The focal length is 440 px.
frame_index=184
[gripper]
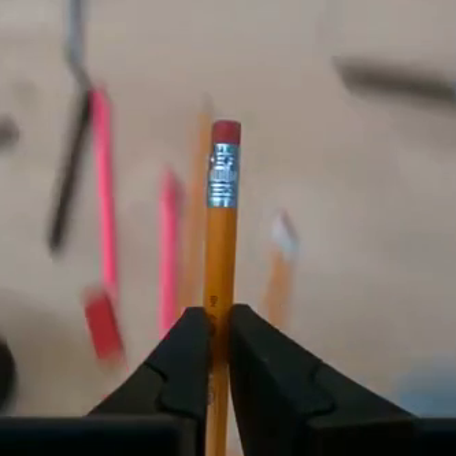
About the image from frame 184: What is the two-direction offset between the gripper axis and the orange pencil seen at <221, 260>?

The offset is 0 mm right and 19 mm up.

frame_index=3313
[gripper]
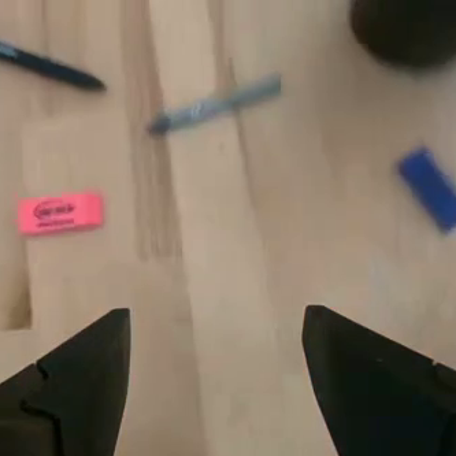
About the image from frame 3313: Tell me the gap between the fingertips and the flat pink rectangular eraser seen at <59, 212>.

About 182 mm straight-line.

